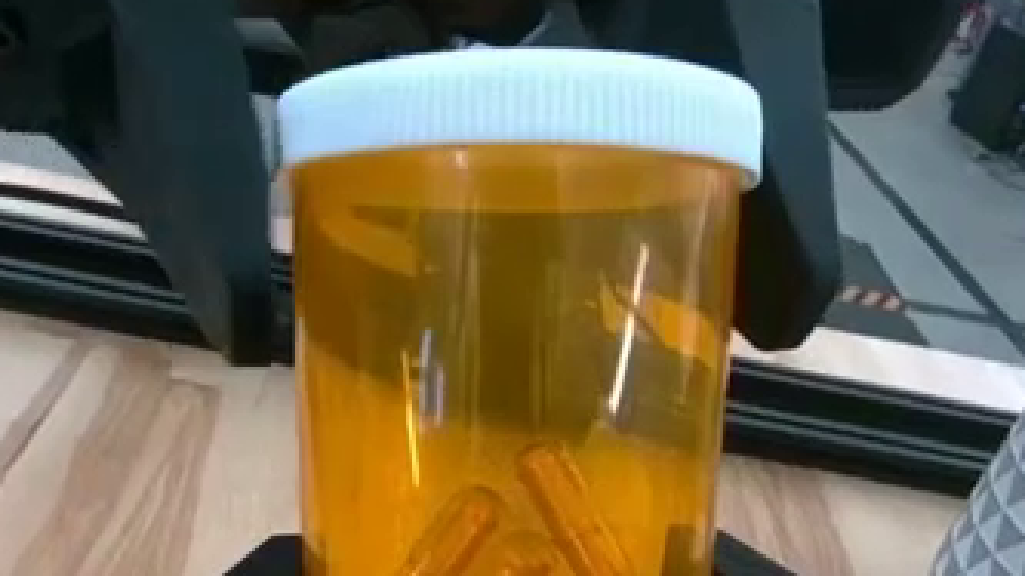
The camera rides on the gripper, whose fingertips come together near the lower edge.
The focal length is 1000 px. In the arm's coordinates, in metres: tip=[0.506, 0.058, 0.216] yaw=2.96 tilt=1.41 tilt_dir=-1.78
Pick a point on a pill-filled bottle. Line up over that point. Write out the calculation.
Pill-filled bottle: at (515, 478)
Going straight down, the gripper lands at: (485, 574)
Error right in the picture ≈ -0.004 m
Error up in the picture ≈ -0.017 m, after correcting for the viewing angle (in raw pixels, the point is above the landing spot)
Picture right, in the arm's axes = (cos(yaw), sin(yaw)) = (cos(2.96), sin(2.96)) = (-0.984, 0.181)
Picture up, in the arm's axes = (-sin(yaw), cos(yaw)) = (-0.181, -0.984)
Move = error right × picture right + error up × picture up = -0.004 × (-0.984, 0.181) + (-0.017) × (-0.181, -0.984) = (0.007, 0.016) m
Target = tip + move = (0.506, 0.058) + (0.007, 0.016) = (0.513, 0.074) m
Distance to move = √(0.007² + 0.016²) = 0.017 m
Lined up before moving (within 0.02 m)? 0.017 < 0.02, so yes
